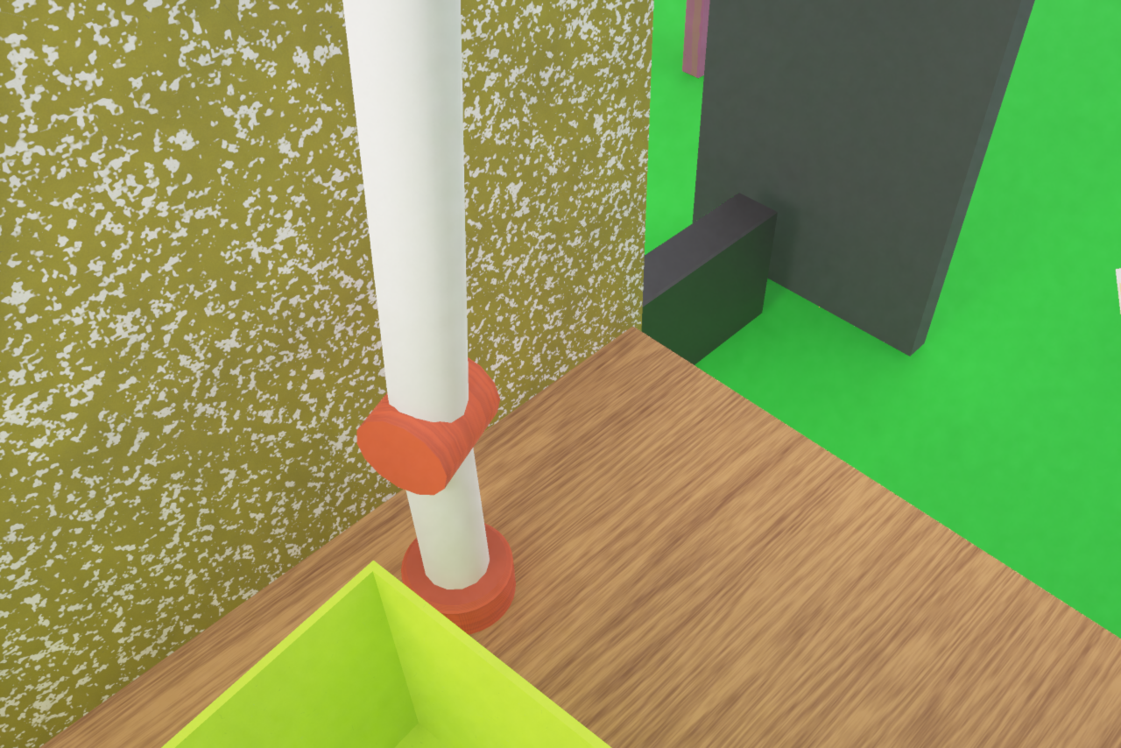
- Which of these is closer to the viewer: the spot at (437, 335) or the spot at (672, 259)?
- the spot at (437, 335)
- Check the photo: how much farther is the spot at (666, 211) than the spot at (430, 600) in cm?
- 162.0 centimeters
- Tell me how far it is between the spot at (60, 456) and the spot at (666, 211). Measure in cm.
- 185.8 centimeters
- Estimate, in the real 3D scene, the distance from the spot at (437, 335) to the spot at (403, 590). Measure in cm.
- 12.5 centimeters
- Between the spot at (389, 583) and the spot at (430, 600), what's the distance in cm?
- 15.4 centimeters
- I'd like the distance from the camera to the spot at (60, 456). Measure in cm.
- 50.3 centimeters
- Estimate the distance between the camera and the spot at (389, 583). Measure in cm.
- 47.4 centimeters
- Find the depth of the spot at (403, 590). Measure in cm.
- 47.1 centimeters
